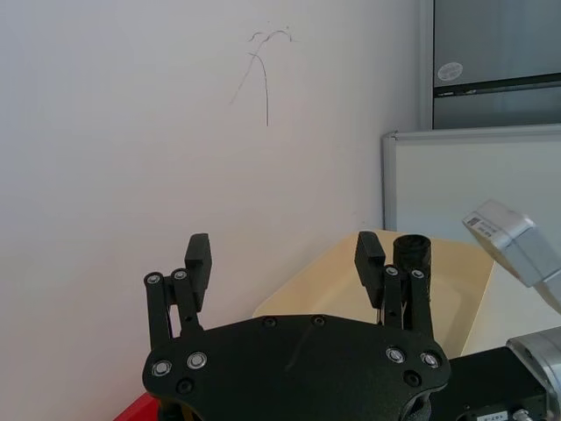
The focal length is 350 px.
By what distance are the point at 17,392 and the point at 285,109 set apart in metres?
0.507

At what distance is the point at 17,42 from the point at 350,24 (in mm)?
629

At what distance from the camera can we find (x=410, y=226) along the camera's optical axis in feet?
3.072

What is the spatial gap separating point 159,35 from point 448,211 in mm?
761

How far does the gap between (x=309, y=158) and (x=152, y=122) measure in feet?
1.124

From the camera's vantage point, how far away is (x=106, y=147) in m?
0.358

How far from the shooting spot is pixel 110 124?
357 millimetres

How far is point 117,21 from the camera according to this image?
0.349 meters

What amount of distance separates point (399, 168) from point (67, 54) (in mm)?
788

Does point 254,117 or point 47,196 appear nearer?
point 47,196

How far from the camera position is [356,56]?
76.3cm

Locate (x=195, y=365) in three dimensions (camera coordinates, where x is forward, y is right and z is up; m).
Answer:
(0.110, -0.027, -0.049)

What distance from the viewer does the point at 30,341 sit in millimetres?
318

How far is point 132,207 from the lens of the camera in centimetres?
39.0

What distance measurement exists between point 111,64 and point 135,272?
227 millimetres

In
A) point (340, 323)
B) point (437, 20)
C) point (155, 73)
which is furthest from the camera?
point (437, 20)

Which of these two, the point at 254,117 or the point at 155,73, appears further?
the point at 254,117

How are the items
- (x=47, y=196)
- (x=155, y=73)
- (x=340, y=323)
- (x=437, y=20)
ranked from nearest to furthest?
1. (x=340, y=323)
2. (x=47, y=196)
3. (x=155, y=73)
4. (x=437, y=20)

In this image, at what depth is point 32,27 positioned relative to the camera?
0.293 meters

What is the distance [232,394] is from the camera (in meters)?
0.101

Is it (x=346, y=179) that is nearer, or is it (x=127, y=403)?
(x=127, y=403)

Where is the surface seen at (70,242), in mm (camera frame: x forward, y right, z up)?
(340, -208, -30)

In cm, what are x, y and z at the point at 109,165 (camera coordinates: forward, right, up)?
(36.3, -18.0, 4.9)
